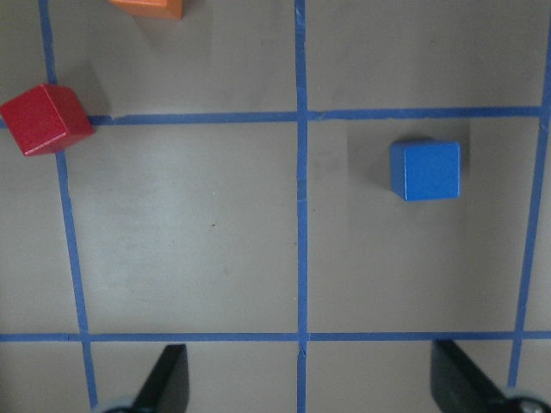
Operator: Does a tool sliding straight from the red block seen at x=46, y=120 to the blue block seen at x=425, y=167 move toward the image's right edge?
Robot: Yes
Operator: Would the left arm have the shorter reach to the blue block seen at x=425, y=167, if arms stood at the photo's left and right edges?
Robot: No
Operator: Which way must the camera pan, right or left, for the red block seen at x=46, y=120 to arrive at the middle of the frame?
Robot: Left
